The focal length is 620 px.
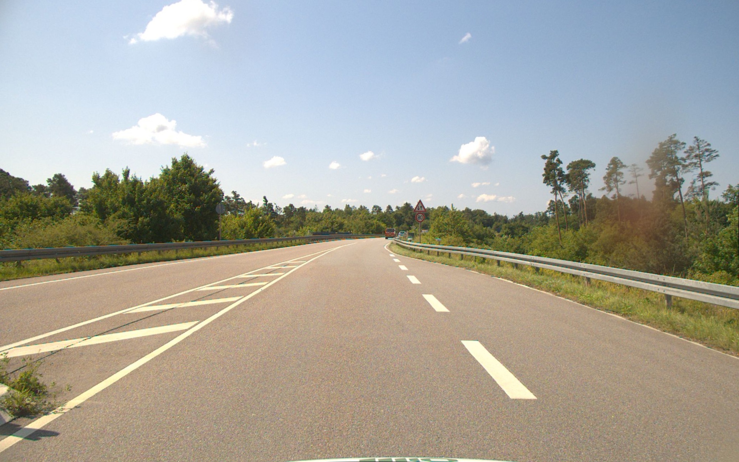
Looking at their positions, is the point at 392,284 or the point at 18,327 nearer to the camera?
the point at 18,327

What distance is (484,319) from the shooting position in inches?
422

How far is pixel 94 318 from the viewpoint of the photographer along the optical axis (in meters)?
10.2

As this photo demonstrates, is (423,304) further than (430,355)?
Yes

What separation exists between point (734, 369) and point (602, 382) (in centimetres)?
204

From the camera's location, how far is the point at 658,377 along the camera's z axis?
21.8ft

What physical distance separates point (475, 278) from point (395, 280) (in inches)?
110

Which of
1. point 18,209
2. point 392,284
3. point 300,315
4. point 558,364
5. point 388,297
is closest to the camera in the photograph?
point 558,364

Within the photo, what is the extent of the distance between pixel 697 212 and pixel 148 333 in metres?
46.4

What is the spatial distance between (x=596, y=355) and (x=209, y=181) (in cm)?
4054

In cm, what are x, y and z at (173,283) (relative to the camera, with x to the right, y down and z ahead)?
(-539, 143, 1655)

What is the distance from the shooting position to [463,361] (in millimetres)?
7251

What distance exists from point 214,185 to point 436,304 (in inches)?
1357

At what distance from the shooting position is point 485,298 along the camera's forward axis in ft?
46.2

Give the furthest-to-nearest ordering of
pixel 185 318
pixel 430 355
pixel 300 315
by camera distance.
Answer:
pixel 300 315 > pixel 185 318 > pixel 430 355

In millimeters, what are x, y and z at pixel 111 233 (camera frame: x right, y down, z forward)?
(-14204, 296, 33380)

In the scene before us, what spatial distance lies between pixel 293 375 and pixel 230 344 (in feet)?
6.14

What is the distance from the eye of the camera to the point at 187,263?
25.1 meters

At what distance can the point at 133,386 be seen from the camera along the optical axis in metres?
5.98

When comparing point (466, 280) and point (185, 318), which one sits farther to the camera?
point (466, 280)

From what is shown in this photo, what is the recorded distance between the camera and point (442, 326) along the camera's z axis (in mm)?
9808

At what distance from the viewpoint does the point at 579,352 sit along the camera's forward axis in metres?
8.00

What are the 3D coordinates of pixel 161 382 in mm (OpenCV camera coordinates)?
(-2095, 1443, 6072)
